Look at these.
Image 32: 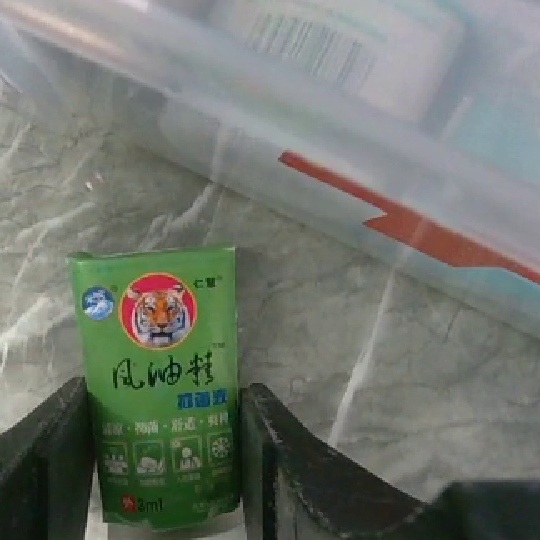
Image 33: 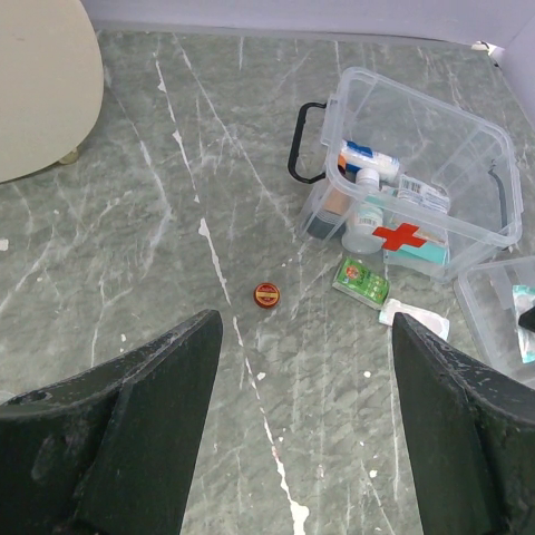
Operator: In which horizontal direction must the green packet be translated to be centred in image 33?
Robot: left
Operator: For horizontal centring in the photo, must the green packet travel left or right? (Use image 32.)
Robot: right
